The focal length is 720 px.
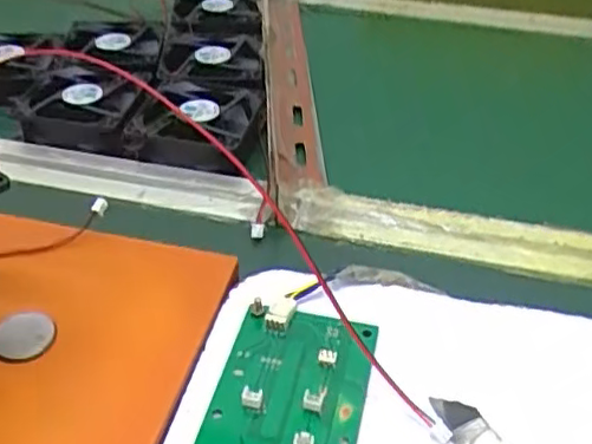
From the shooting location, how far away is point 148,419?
0.29 meters

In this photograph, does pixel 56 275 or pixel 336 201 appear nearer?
pixel 56 275

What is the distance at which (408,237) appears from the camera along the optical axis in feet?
1.42

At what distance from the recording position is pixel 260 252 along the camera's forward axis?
1.380ft

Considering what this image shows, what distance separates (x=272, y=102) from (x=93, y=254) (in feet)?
0.59

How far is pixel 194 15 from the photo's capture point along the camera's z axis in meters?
0.62

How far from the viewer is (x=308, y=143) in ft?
1.67

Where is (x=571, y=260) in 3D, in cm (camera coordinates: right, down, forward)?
(15.9, 2.2, 41.6)

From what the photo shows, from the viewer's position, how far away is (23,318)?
337mm

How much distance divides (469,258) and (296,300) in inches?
4.63

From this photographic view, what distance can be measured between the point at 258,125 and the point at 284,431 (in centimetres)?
24.7

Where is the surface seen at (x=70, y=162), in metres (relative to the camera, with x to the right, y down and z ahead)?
(-0.156, -0.041, 0.495)

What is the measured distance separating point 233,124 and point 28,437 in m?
0.27

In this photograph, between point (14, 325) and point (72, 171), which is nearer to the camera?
point (14, 325)

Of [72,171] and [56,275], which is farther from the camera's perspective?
[72,171]

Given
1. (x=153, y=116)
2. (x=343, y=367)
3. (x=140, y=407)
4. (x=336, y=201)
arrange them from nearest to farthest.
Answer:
1. (x=140, y=407)
2. (x=343, y=367)
3. (x=336, y=201)
4. (x=153, y=116)

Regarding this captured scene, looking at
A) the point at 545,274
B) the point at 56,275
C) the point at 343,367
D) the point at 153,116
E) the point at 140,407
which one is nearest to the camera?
the point at 140,407

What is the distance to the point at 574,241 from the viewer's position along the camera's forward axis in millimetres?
427

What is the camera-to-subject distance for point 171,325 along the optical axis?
336 millimetres

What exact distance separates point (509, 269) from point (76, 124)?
29.7 centimetres

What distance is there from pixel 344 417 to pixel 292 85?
31.0cm

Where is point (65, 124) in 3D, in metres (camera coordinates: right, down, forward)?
(-0.158, -0.067, 0.489)

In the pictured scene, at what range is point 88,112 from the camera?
1.626ft
